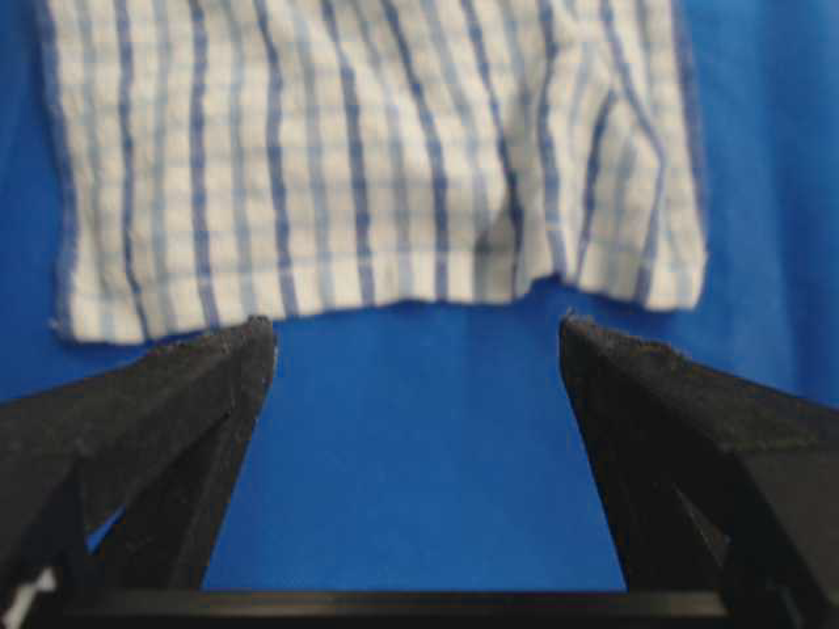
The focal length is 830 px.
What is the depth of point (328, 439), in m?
0.291
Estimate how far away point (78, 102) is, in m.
0.320
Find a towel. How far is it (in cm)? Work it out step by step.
Location: (380, 157)
Opposite edges: (68, 173), (690, 149)
Span in the image = sqrt((690 - 68)^2 + (173 - 149)^2) = 622 px
True span: about 23.8 cm
Depth = focal length * true span / span in the image = 830 * 23.8 / 622 = 31.8 cm
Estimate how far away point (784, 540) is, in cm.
8.7
